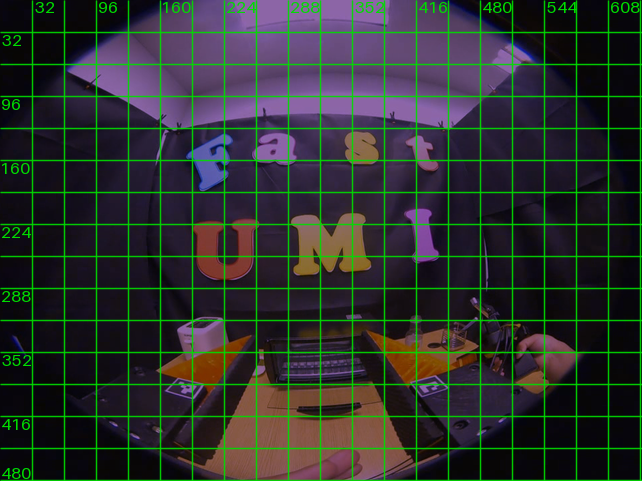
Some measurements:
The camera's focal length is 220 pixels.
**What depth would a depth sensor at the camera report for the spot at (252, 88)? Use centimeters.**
118.9 centimetres

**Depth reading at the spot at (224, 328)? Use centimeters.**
70.2 centimetres

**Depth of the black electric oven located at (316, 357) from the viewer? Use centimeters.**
60.4 centimetres

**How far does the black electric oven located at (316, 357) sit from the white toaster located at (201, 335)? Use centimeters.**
38.3 centimetres

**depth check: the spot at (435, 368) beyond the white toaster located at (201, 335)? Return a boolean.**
false

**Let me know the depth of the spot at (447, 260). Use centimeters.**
92.5 centimetres

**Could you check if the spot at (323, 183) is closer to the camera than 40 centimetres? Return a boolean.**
false

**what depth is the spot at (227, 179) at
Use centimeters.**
93.0 centimetres

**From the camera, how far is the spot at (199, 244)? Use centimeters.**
84.4 centimetres

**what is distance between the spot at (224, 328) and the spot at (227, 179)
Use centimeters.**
76.8 centimetres

